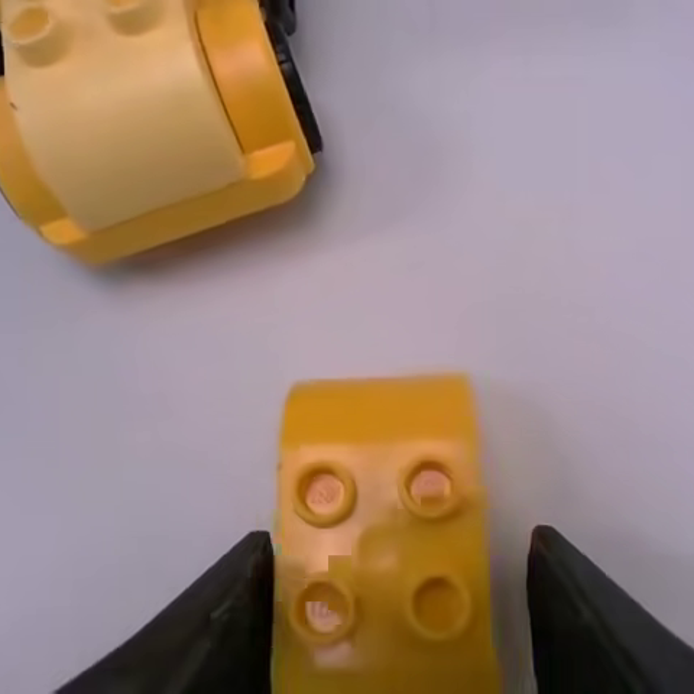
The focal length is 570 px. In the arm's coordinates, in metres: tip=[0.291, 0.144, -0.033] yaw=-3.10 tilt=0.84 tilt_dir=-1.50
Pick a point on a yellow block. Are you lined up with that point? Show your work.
Yellow block: pixel (379, 563)
Where the gripper would land if lowered straight down: (403, 561)
Offset right in the image ≈ -0.003 m
Offset up in the image ≈ 0.000 m
Image right, in the arm's axes = (cos(yaw), sin(yaw)) = (cos(-3.10), sin(-3.10)) = (-0.999, -0.042)
Image up, in the arm's axes = (-sin(yaw), cos(yaw)) = (0.042, -0.999)
Move = offset right · image right + offset up · image up = -0.003 · (-0.999, -0.042) + 0.000 · (0.042, -0.999) = (0.003, 0.000) m
Goal = tip + move = (0.291, 0.144) + (0.003, 0.000) = (0.294, 0.144) m
Length of the move = √(0.003² + 0.000²) = 0.003 m
Lined up (within 0.02 m)? 0.003 < 0.02, so yes
